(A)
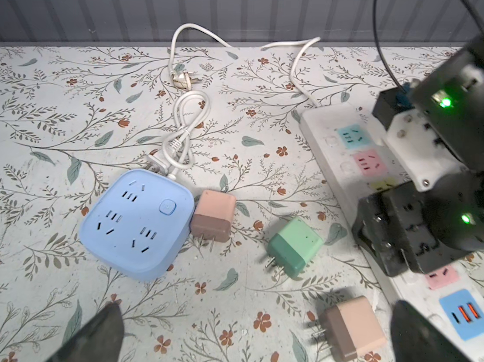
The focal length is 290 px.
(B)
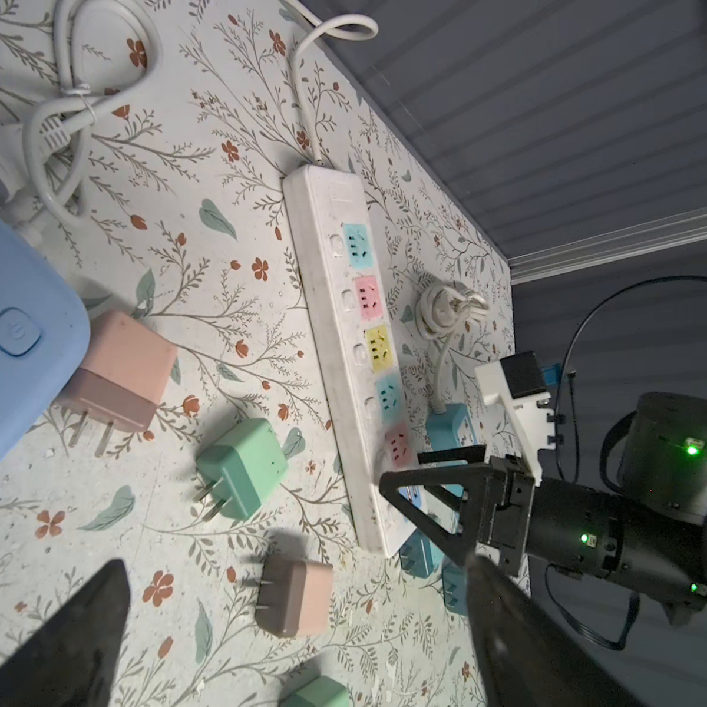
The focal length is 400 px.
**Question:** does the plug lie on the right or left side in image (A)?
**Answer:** Right

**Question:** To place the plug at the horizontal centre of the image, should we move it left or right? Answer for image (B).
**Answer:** Right

